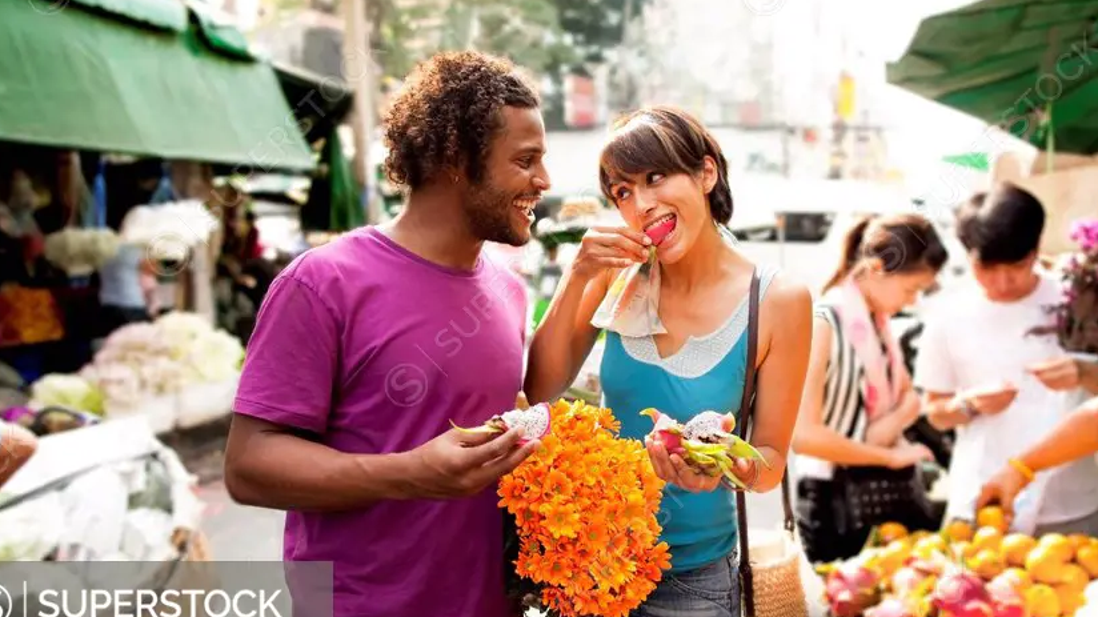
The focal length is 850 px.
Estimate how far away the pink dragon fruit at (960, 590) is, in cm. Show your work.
Opposite edges: (932, 595), (985, 587)
Real span ≈ 15.9 cm
Span in the image = sqrt((985 - 932)^2 + (595 - 587)^2) = 54 px
Depth = focal length * real span / span in the image = 850 * 15.9 / 54 = 250.3 cm
